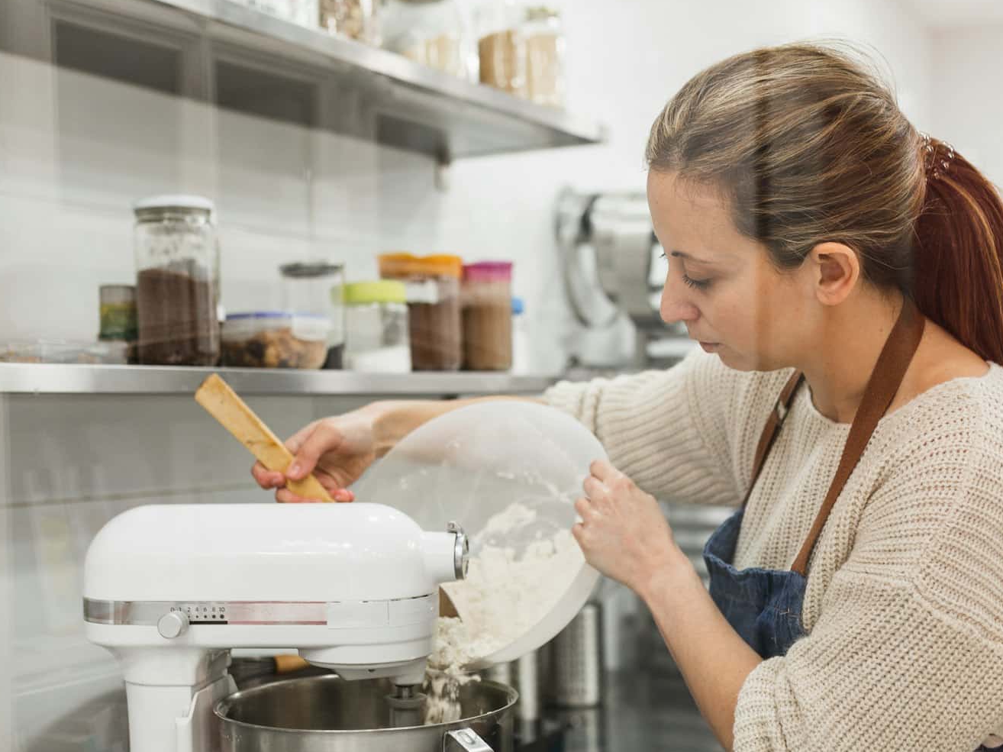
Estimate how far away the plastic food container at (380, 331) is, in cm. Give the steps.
Opposite edges: (376, 280), (376, 372)
Actual size ~ 10.1 cm
Apparent size = 372 - 280 = 92 px
Focal length ~ 1290 px
Distance = focal length * actual size / apparent size = 1290 * 10.1 / 92 = 141.6 cm
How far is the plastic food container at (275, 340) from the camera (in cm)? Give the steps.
Opposite edges: (219, 339), (329, 341)
Actual size ~ 11.0 cm
Apparent size = sqrt((329 - 219)**2 + (341 - 339)**2) = 110 px
Distance = focal length * actual size / apparent size = 1290 * 11.0 / 110 = 129.0 cm
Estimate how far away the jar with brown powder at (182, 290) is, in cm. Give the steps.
Opposite edges: (177, 195), (182, 365)
Actual size ~ 16.8 cm
Apparent size = sqrt((182 - 177)**2 + (365 - 195)**2) = 170 px
Distance = focal length * actual size / apparent size = 1290 * 16.8 / 170 = 127.5 cm
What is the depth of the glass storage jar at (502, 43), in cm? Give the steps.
Opposite edges: (502, 2), (504, 92)
Actual size ~ 11.2 cm
Apparent size = sqrt((504 - 502)**2 + (92 - 2)**2) = 90 px
Distance = focal length * actual size / apparent size = 1290 * 11.2 / 90 = 160.5 cm
